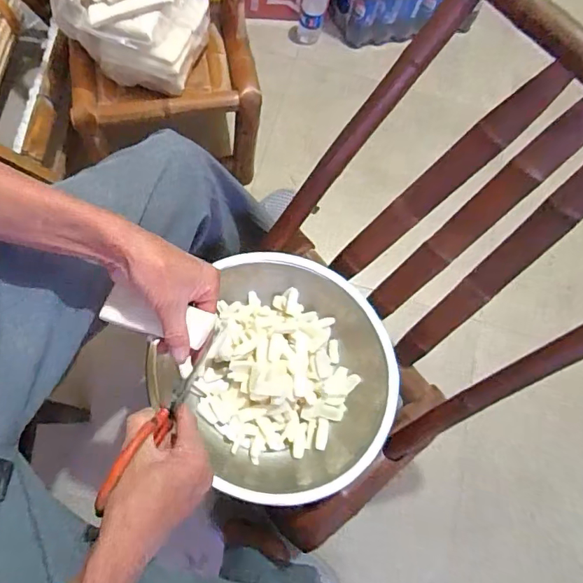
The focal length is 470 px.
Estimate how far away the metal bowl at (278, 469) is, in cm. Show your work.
Edges: (272, 252), (272, 507)
Physical size ≈ 36.7 cm
Size in pixels = 507 - 252 = 255 px
Depth = focal length · physical size / size in pixels = 470 · 36.7 / 255 = 67.6 cm
